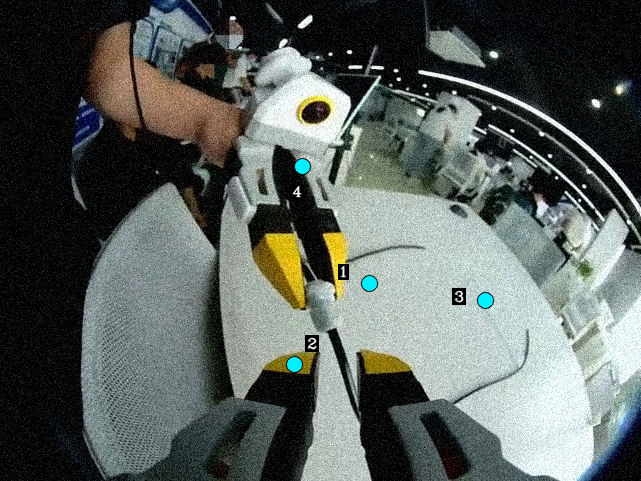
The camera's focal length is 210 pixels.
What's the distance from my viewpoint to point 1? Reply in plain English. The depth of point 1 is 39.9 cm.
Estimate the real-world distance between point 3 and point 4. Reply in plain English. Point 4 lies at a distance from point 3 of about 57.5 cm.
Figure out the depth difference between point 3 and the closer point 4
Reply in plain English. The difference in camera distance, point 3 minus point 4, is 29.4 cm.
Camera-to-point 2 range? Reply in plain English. The distance between the lens and point 2 is 8.4 cm.
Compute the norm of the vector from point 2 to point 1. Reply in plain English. As the crow flies, point 2 to point 1 is 32.9 cm.
